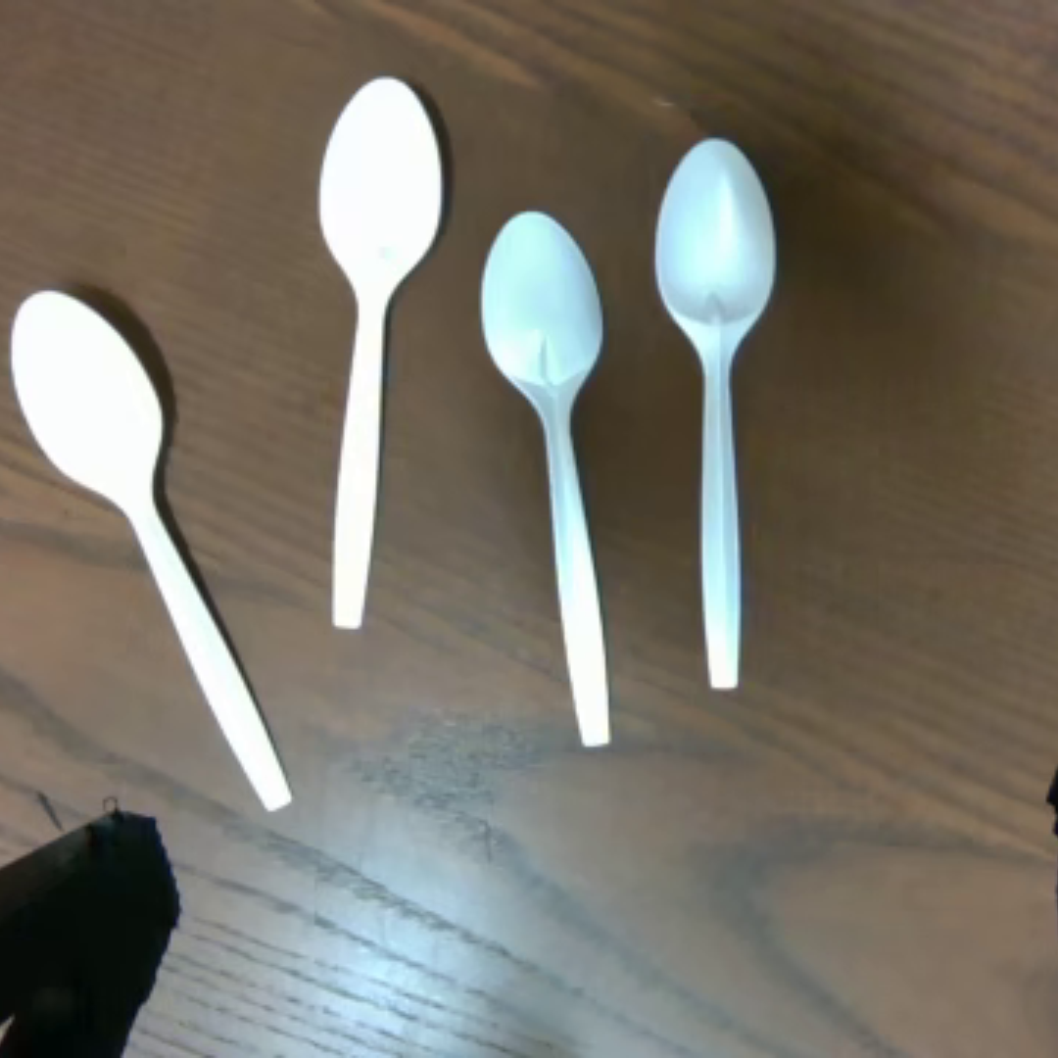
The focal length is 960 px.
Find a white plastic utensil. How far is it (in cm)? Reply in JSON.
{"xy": [383, 189], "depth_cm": 29.7}
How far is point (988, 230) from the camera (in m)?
0.311
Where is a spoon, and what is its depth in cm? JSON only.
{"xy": [83, 386], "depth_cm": 28.5}
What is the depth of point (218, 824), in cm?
28.4
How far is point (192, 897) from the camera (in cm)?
28.2
